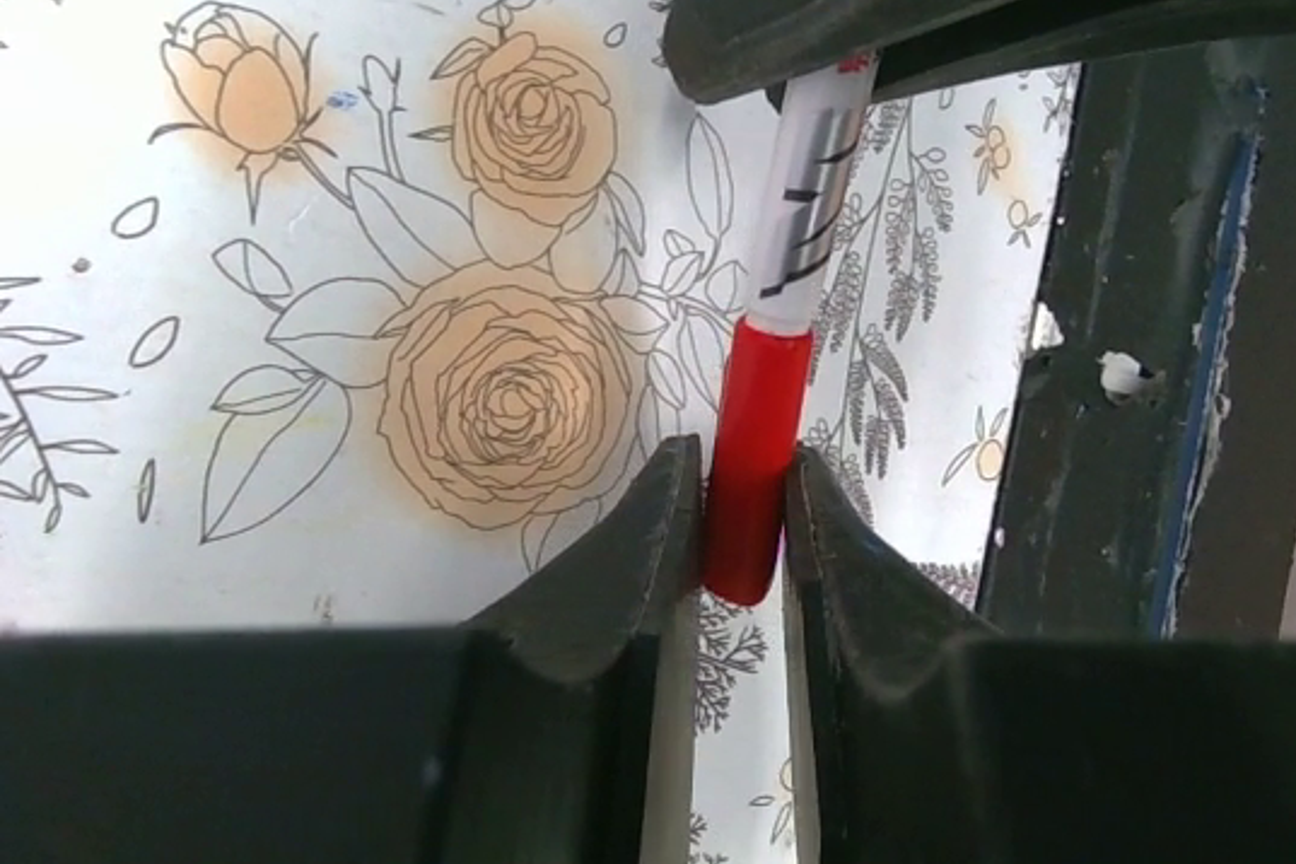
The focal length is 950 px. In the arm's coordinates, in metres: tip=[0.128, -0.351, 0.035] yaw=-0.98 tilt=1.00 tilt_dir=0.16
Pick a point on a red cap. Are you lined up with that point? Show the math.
Red cap: pixel (768, 365)
Spot straight below the gripper: (698, 454)
Gap right in the image ≈ -0.011 m (as if seen from straight overhead; perspective puts the point's pixel right of the landing spot)
Gap up in the image ≈ 0.016 m
Image right, in the arm's axes = (cos(yaw), sin(yaw)) = (cos(-0.98), sin(-0.98)) = (0.557, -0.830)
Image up, in the arm's axes = (-sin(yaw), cos(yaw)) = (0.830, 0.557)
Move = gap right * image right + gap up * image up = -0.011 * (0.557, -0.830) + 0.016 * (0.830, 0.557) = (0.007, 0.018) m
Target = tip + move = (0.128, -0.351) + (0.007, 0.018) = (0.135, -0.333) m
Distance to move = sqrt(0.007^2 + 0.018^2) = 0.019 m
Lined up (within 0.02 m)? 0.019 < 0.02, so yes
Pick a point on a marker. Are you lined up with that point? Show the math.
Marker: pixel (824, 104)
Spot straight below the gripper: (698, 454)
Gap right in the image ≈ -0.012 m (as if seen from straight overhead; perspective puts the point's pixel right of the landing spot)
Gap up in the image ≈ 0.047 m
Image right, in the arm's axes = (cos(yaw), sin(yaw)) = (cos(-0.98), sin(-0.98)) = (0.557, -0.830)
Image up, in the arm's axes = (-sin(yaw), cos(yaw)) = (0.830, 0.557)
Move = gap right * image right + gap up * image up = -0.012 * (0.557, -0.830) + 0.047 * (0.830, 0.557) = (0.032, 0.036) m
Target = tip + move = (0.128, -0.351) + (0.032, 0.036) = (0.160, -0.315) m
Distance to move = sqrt(0.032^2 + 0.036^2) = 0.048 m
Lined up (within 0.02 m)? 0.048 >= 0.02, so no
